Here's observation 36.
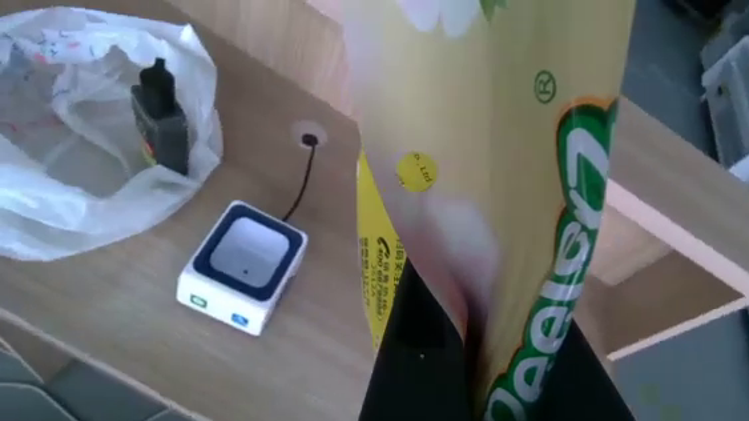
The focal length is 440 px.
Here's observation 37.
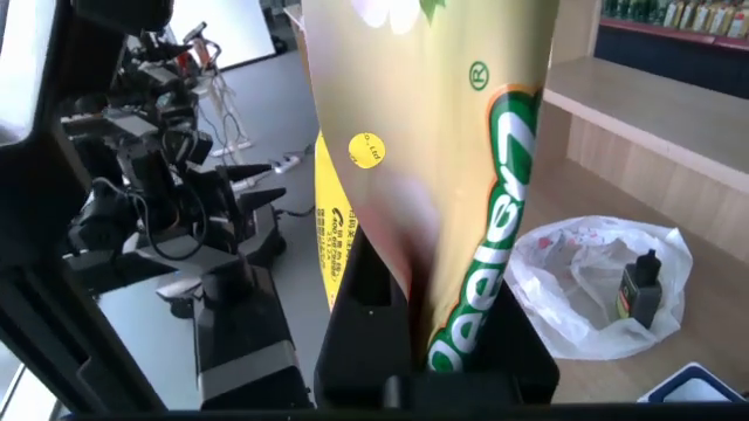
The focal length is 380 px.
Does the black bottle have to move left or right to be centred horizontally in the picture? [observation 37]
left
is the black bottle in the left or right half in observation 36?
left
